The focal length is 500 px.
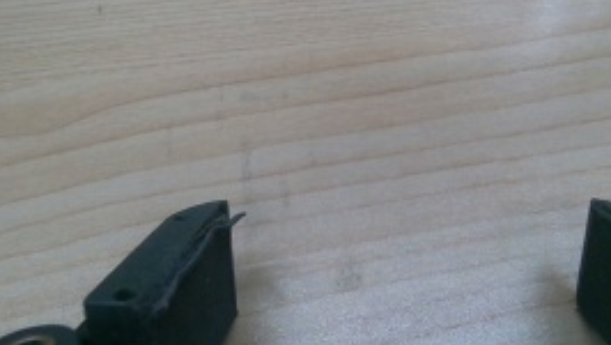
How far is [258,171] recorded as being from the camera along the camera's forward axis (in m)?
0.128

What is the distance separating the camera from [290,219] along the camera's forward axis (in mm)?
120

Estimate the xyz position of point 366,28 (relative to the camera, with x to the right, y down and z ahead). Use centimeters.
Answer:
(1.9, -4.3, 15.1)

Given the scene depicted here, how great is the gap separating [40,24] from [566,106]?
6.19 inches

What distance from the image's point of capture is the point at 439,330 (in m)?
0.103

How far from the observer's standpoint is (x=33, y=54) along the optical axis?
6.21 inches

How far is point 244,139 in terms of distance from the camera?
134mm

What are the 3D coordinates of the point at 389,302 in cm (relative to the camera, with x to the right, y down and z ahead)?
(1.9, 2.9, 10.7)

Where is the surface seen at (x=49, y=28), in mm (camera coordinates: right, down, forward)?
(-77, -43, 163)

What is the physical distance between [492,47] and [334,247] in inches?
3.02

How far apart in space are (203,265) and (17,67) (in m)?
0.111

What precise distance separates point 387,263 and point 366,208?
0.049 ft

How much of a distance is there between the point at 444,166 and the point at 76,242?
0.091m

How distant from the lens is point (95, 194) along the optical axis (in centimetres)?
13.0

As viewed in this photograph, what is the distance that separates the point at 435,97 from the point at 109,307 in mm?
101

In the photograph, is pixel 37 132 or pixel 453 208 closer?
pixel 453 208

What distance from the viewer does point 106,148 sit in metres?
0.137

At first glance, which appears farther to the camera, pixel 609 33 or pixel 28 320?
pixel 609 33

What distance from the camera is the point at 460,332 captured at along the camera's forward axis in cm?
10.2

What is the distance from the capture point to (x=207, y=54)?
15.1 centimetres
